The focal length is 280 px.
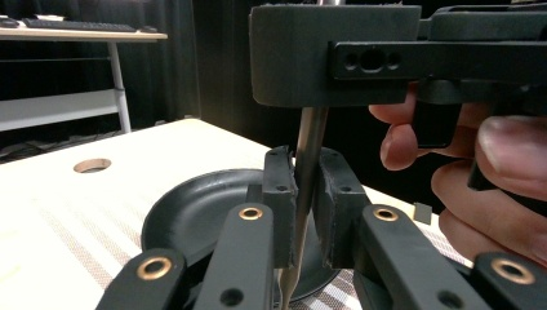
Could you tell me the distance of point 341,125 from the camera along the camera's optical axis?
4.075 ft

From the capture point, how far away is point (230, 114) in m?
1.548

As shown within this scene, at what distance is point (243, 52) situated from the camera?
1429mm

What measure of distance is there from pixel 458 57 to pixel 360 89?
23mm

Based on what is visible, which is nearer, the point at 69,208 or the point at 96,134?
the point at 69,208

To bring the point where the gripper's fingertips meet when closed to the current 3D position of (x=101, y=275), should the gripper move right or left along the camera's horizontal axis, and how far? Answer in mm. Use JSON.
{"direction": "left", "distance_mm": 166}

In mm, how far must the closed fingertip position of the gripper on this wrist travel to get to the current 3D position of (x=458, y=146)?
78

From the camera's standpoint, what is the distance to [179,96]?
2.372 meters

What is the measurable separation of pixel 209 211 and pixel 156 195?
8.5cm

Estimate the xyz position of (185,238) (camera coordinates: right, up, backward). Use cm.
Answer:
(-9.3, -8.6, -29.2)

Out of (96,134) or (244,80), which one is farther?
(96,134)

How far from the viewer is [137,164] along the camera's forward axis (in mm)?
434

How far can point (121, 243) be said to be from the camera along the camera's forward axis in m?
0.288

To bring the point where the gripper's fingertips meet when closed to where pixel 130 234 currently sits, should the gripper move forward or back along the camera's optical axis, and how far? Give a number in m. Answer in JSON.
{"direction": "forward", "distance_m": 0.186}

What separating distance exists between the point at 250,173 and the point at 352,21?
13.05 inches

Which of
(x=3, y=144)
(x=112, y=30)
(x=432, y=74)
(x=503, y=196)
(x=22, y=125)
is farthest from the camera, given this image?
(x=3, y=144)

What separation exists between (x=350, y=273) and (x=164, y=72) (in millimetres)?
2266

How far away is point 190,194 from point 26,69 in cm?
179.9

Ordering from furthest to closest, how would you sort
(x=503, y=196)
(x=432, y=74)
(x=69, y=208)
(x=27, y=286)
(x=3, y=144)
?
(x=3, y=144), (x=69, y=208), (x=27, y=286), (x=503, y=196), (x=432, y=74)

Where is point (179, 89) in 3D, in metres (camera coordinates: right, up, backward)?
(-0.796, 0.559, -2.353)

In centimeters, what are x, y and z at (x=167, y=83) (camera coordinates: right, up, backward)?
(-86.2, 58.4, -224.1)

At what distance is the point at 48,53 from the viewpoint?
156.6cm

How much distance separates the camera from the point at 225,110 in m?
1.530

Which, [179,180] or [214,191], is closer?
[214,191]

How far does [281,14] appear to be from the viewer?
63mm

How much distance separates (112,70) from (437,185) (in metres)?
1.948

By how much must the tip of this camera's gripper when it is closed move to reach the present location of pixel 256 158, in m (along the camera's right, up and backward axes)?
(-0.042, 0.004, -0.374)
